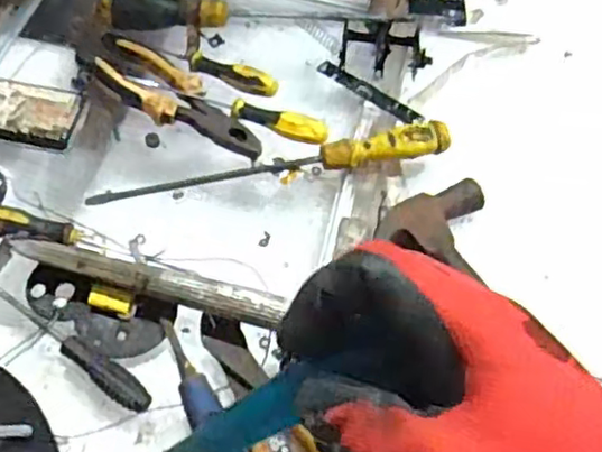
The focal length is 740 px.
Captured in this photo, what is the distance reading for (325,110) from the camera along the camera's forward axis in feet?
2.190

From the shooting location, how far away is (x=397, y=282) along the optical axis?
0.257m

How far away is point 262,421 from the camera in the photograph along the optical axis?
11.86 inches

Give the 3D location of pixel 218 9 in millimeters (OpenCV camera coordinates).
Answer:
(-77, -201, 673)

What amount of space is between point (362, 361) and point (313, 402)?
2.3cm

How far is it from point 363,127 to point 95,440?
340mm

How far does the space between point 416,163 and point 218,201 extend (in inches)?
6.96

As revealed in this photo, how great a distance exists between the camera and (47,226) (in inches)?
21.35

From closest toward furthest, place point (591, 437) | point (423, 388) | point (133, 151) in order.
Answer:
point (591, 437), point (423, 388), point (133, 151)

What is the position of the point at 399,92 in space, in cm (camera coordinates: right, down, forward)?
(9.1, -12.4, 68.2)

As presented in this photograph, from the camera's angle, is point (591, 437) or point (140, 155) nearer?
point (591, 437)

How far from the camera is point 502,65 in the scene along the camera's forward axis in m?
0.696

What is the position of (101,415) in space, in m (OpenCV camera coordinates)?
(-0.131, 0.124, 0.496)

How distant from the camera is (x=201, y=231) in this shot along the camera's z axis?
61.9 cm

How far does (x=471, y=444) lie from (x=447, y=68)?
0.521 m

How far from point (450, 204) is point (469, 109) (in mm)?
133

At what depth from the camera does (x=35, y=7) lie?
697 millimetres

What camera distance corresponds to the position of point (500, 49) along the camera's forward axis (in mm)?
704

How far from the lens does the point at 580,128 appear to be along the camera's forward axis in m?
0.657

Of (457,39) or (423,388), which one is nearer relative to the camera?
(423,388)

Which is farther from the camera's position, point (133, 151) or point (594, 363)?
point (133, 151)

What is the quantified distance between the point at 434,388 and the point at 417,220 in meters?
0.329

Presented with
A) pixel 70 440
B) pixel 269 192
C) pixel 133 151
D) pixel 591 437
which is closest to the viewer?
pixel 591 437
